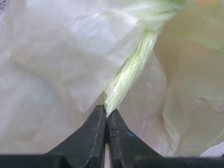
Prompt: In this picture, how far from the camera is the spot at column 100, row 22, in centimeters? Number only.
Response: 14.0

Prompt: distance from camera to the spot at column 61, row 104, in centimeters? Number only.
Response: 16.0

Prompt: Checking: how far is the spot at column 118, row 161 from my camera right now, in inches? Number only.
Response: 2.8

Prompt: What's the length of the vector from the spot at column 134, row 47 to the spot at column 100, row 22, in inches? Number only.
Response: 0.9

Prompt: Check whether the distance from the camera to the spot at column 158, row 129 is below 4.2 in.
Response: No

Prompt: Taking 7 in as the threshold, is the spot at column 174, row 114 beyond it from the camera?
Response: Yes

